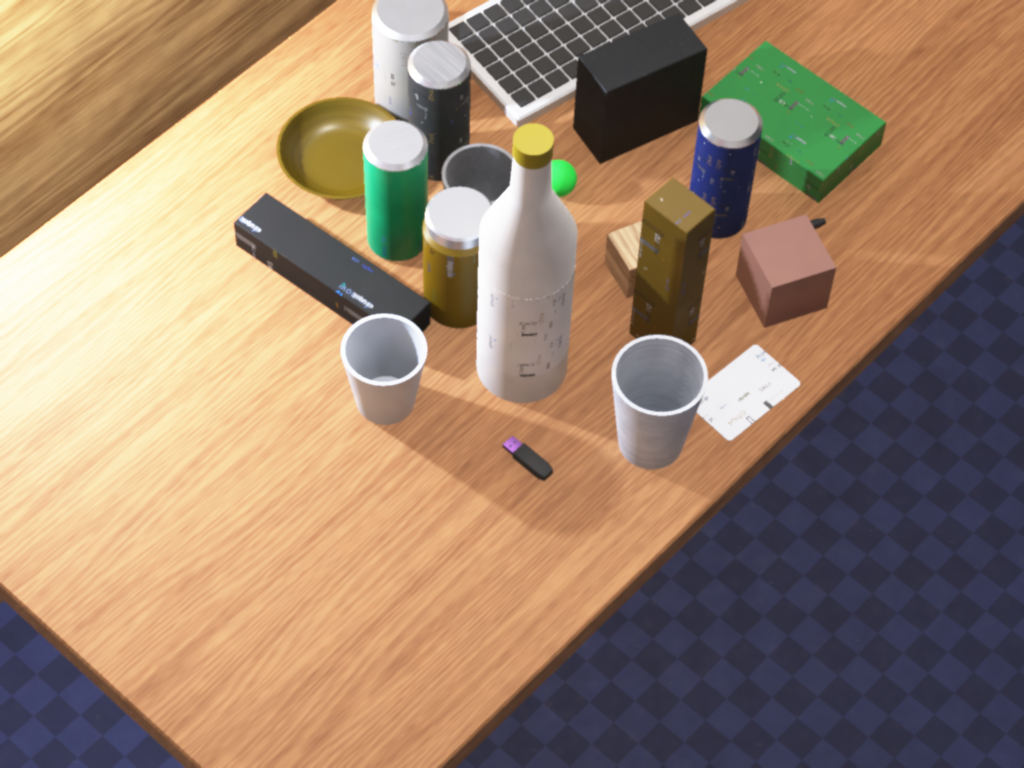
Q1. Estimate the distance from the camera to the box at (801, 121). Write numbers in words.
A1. Two hundred eighteen centimetres.

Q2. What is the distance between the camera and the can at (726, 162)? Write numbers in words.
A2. Two hundred six centimetres.

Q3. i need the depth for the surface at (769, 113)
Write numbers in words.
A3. Two hundred eighteen centimetres.

